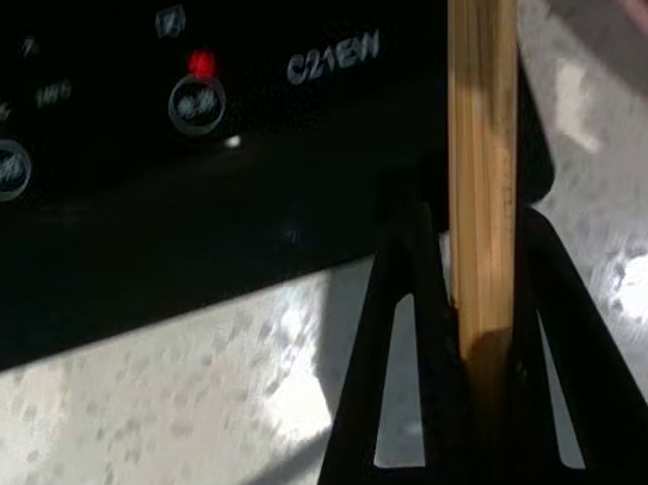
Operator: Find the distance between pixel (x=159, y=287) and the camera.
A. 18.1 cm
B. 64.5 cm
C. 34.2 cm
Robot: A.
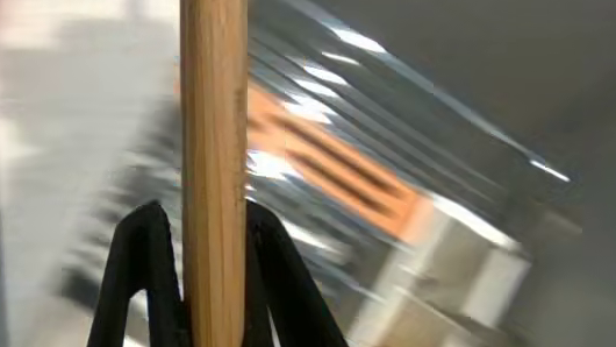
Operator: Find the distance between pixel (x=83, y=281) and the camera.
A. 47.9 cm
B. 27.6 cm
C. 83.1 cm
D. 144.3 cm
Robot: B.
